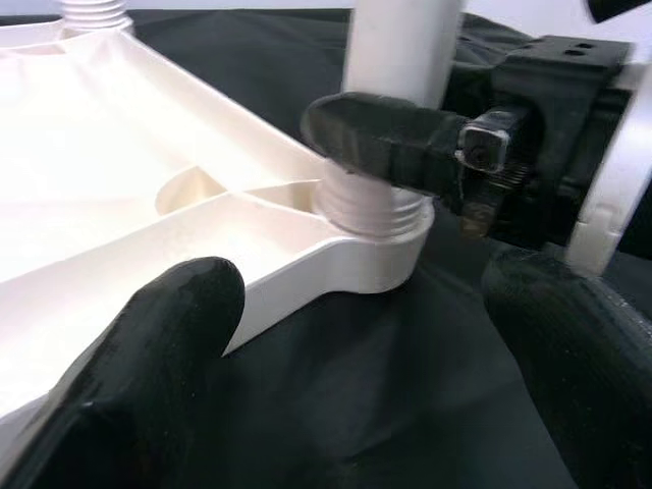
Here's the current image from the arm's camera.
Nearer to camera: the corner socket @ (x=372, y=219), or the surface at (x=577, y=402)?
=> The surface at (x=577, y=402), it seems.
I need to know if the surface at (x=314, y=460) is closer than 300 mm to the camera. Reply YES or NO.
=> YES
Who's farther from the camera here, the surface at (x=366, y=215) or the surface at (x=525, y=365)?
=> The surface at (x=366, y=215) is the more distant one.
Estimate the true distance between the surface at (x=577, y=402) and the surface at (x=326, y=174). No need to be exact.
=> Roughly 115 mm in a straight line.
Between the surface at (x=476, y=155) and the surface at (x=422, y=312), what's closest to the camera?
=> The surface at (x=476, y=155) is in front.
What's the depth to the surface at (x=326, y=174)? No need to be exact.
=> Maybe 159 mm.
Please compute the straight-line distance between the corner socket @ (x=372, y=219) and the surface at (x=366, y=215). No need to be exact.
=> Best guess: 3 mm.
